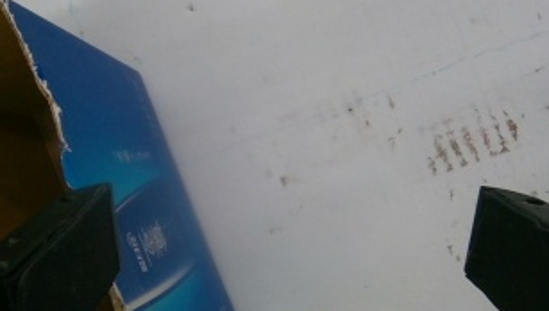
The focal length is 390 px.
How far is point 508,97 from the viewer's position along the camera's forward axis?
12.20 inches

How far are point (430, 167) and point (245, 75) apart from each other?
16.3 cm

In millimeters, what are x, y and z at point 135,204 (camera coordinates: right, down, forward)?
(-76, 27, 205)

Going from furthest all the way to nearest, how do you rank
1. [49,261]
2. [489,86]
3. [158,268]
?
[489,86], [158,268], [49,261]

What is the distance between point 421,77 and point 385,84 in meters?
0.028

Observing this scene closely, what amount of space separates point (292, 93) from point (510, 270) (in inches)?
9.62

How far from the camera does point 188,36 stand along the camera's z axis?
0.312m

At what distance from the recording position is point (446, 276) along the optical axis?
31.6cm

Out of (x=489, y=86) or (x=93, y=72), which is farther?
(x=489, y=86)

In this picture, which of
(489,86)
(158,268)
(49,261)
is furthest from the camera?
(489,86)

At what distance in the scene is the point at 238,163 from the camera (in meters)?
0.315

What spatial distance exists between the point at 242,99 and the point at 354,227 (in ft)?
0.452

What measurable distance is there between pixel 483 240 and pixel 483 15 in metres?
0.274

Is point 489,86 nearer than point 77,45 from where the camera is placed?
No

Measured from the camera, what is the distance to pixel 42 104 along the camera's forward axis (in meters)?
0.297

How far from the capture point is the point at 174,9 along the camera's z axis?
31.1 centimetres

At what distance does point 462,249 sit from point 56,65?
31.0cm

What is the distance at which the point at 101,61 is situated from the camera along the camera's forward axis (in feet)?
0.782

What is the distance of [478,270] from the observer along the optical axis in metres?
0.094

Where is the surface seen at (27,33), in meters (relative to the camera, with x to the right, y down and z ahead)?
(-0.105, -0.052, 0.161)

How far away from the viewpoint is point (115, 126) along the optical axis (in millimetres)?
218

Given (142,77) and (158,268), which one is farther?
(142,77)

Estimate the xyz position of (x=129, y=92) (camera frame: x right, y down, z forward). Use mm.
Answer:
(-102, -44, 270)
